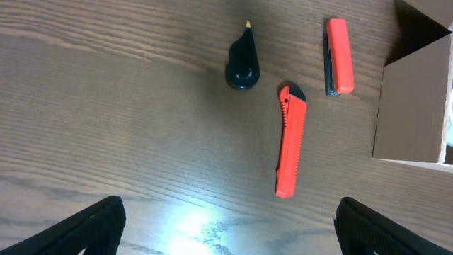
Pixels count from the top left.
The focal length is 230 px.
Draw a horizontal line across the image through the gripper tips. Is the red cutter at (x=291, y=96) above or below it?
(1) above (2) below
1
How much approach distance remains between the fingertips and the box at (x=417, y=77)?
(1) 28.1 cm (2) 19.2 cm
2
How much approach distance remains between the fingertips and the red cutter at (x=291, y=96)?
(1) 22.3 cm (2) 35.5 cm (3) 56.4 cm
1
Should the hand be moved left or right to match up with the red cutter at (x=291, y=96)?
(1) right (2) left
1
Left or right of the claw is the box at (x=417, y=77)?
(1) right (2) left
1
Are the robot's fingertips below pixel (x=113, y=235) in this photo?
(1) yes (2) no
2
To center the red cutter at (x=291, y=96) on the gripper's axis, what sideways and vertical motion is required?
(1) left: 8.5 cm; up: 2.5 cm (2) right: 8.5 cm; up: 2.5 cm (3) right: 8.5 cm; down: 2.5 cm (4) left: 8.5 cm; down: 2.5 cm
3
